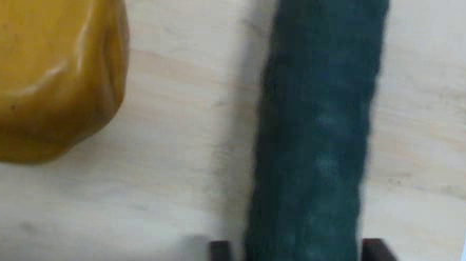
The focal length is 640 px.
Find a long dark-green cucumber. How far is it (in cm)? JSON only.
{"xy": [322, 161], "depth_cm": 17.1}
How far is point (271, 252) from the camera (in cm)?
17.3
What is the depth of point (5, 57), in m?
0.166
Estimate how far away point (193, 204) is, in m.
0.204
